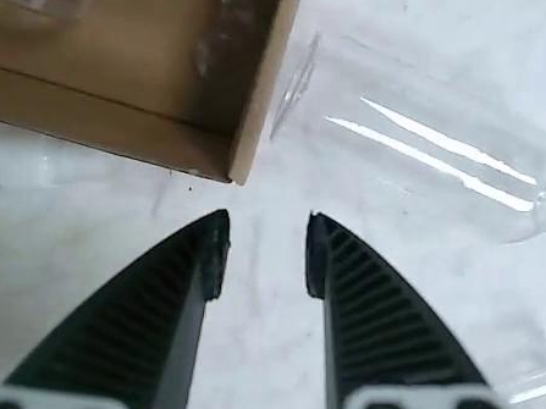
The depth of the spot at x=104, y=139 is 0.158 meters.
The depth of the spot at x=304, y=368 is 0.243 meters.
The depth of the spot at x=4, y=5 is 0.190 meters.
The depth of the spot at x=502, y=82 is 0.196 meters.
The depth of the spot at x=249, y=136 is 0.160 meters.
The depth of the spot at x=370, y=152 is 0.207 meters.
